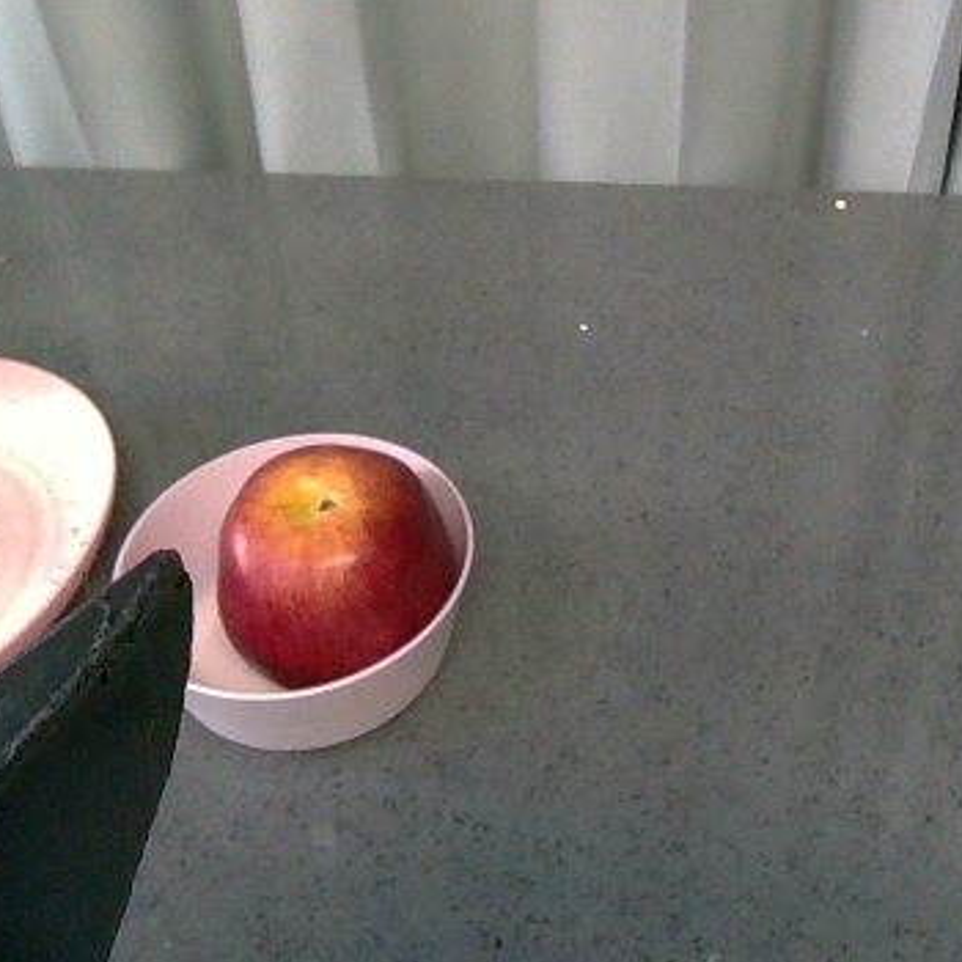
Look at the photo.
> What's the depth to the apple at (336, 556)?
34.0cm
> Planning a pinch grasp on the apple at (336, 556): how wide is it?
7.6cm
